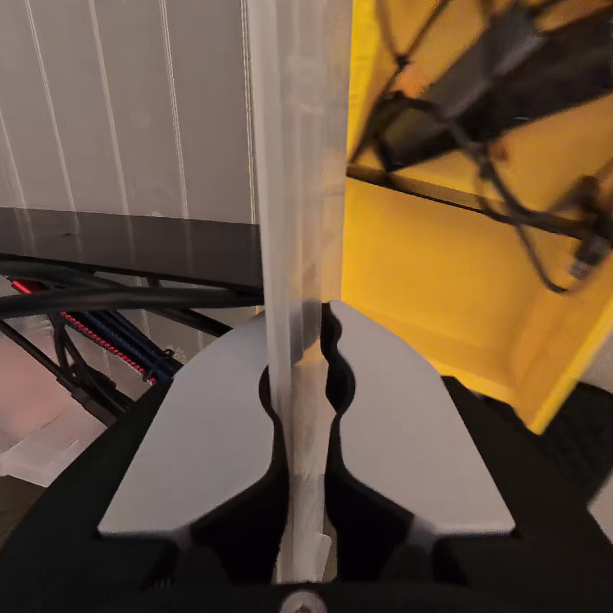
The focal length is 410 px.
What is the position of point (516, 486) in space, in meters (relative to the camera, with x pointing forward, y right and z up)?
(0.069, 0.036, -0.031)

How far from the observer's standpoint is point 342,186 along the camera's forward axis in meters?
0.15

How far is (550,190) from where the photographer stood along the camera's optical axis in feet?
1.08

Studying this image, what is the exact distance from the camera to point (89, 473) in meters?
0.07

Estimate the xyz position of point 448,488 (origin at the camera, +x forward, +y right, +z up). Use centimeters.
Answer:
(6.8, 2.4, -3.1)

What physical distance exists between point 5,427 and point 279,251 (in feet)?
0.75

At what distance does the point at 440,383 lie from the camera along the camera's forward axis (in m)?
0.09

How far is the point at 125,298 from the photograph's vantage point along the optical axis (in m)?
0.12

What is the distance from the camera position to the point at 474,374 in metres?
0.35

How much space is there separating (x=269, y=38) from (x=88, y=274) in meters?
0.10

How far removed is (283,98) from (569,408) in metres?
0.39

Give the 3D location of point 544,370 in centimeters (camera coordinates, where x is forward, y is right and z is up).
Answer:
(30.4, 17.7, -4.9)

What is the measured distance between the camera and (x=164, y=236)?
0.17 metres

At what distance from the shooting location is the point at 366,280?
408mm

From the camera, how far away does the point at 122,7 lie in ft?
0.57
